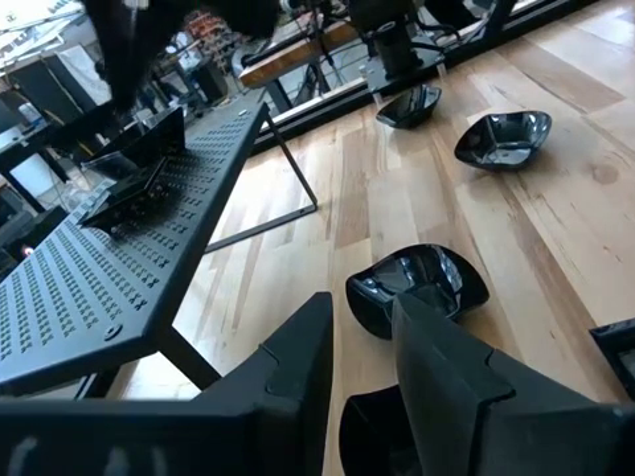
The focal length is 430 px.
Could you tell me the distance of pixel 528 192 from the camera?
1.154ft

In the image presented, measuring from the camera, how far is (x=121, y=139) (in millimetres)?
390

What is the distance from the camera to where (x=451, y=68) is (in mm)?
672

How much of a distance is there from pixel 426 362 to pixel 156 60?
0.297m

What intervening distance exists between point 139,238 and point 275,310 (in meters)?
0.147

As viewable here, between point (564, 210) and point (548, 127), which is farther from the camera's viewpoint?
point (548, 127)

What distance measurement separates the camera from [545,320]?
25.2cm

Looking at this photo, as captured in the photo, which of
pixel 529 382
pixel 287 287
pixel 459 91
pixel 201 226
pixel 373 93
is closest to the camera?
pixel 529 382

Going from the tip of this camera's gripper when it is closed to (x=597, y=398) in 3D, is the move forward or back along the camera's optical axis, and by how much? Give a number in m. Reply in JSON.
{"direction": "forward", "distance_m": 0.096}

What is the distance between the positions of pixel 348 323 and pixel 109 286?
0.565ft

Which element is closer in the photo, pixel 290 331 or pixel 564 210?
pixel 290 331

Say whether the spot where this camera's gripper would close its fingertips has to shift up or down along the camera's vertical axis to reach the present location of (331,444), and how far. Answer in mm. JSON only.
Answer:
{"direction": "down", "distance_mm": 105}

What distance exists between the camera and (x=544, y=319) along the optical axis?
0.833 ft

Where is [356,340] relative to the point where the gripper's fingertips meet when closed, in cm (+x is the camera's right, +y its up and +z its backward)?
(1.6, -5.5, -20.5)

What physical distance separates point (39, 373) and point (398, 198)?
33.8cm

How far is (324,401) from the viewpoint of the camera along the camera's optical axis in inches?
3.19

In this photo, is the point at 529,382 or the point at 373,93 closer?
the point at 529,382

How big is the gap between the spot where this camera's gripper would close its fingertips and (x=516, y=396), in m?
0.052

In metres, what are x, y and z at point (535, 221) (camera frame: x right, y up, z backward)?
(0.167, 0.013, -0.322)

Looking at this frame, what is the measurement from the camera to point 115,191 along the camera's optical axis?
1.127 ft

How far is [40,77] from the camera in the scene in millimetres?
3683

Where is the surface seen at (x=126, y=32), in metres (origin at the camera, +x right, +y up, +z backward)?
(-0.126, 0.135, -0.285)

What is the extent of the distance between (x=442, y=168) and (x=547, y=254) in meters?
0.179

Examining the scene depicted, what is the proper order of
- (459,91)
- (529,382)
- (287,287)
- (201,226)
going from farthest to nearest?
1. (459,91)
2. (287,287)
3. (201,226)
4. (529,382)

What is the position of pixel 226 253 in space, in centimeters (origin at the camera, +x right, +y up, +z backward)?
(-10.9, -1.9, -52.3)

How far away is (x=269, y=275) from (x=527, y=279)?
0.811 feet

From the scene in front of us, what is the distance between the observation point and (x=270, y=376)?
0.209 feet
